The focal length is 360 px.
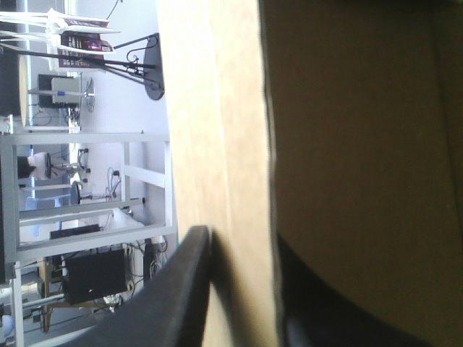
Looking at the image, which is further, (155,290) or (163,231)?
(163,231)

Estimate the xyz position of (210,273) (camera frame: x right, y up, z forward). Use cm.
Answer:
(-0.6, -3.6, 11.0)

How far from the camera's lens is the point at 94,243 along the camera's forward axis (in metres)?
1.880

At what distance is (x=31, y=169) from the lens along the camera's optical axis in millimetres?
3723

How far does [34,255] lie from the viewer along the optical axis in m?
1.656

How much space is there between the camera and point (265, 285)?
83mm

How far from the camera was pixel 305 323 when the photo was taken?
0.211 ft

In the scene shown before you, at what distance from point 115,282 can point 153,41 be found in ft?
6.134

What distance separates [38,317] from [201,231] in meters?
3.314

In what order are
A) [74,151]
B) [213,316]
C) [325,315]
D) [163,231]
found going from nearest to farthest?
[325,315] < [213,316] < [163,231] < [74,151]

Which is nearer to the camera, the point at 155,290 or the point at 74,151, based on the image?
the point at 155,290

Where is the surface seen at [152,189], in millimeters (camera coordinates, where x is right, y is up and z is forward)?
(-600, -263, 2817)

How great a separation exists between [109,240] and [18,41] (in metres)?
1.757

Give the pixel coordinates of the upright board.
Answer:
[217,109]

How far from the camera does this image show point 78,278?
264.9cm

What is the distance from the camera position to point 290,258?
9.1 cm

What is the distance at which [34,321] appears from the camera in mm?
2796

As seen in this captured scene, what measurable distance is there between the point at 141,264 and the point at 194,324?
2.884 m
